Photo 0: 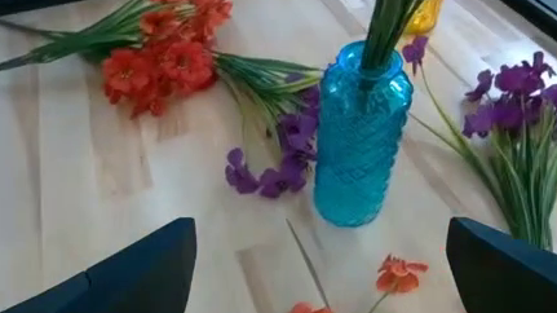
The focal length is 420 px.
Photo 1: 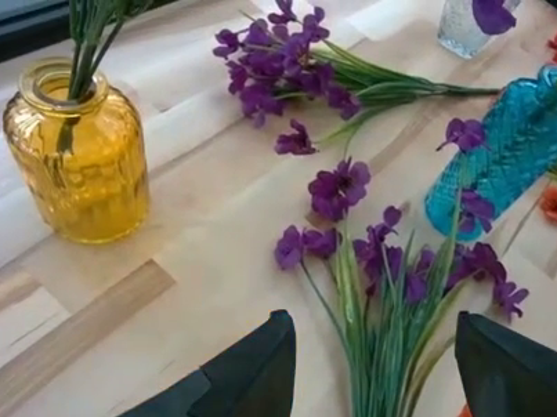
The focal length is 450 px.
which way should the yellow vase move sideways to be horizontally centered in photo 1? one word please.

right

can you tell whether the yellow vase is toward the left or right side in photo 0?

right

